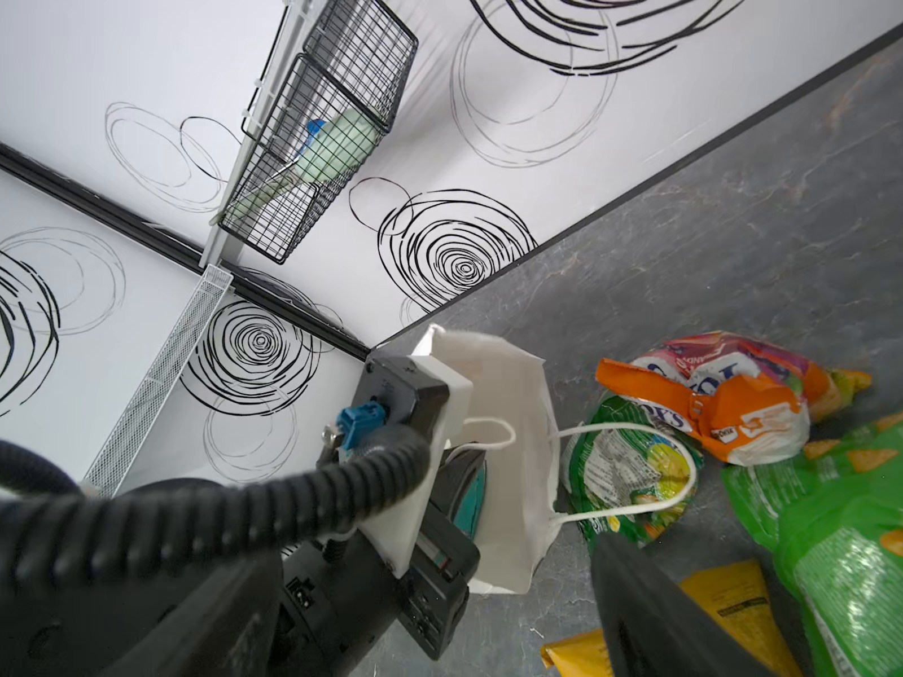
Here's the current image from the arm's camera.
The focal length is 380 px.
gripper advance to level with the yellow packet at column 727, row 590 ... 0.077 meters
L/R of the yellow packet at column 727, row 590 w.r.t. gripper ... Right
